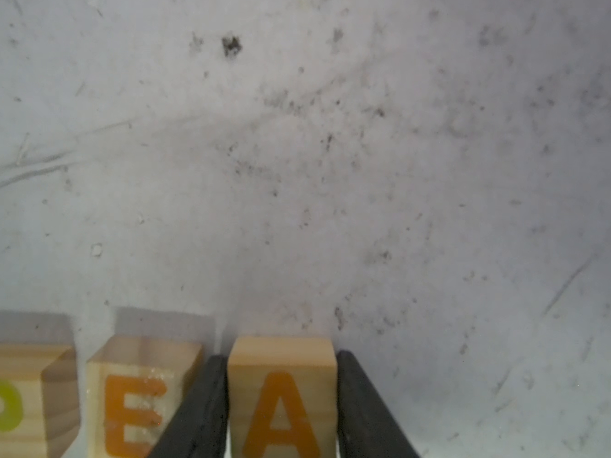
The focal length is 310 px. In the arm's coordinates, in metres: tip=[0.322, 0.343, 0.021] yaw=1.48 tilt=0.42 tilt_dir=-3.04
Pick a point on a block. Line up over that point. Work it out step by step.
Block: at (280, 370)
Spot straight below the gripper: (278, 371)
Gap right in the image ≈ 0.002 m
Gap up in the image ≈ 0.005 m
Image right, in the arm's axes = (cos(yaw), sin(yaw)) = (cos(1.48), sin(1.48)) = (0.091, 0.996)
Image up, in the arm's axes = (-sin(yaw), cos(yaw)) = (-0.996, 0.091)
Move = gap right · image right + gap up · image up = 0.002 · (0.091, 0.996) + 0.005 · (-0.996, 0.091) = (-0.005, 0.002) m
Goal = tip + move = (0.322, 0.343) + (-0.005, 0.002) = (0.317, 0.345) m
Length of the move = √((-0.005)² + 0.002²) = 0.005 m
Lined up before the move (within 0.02 m)? 0.005 < 0.02, so yes
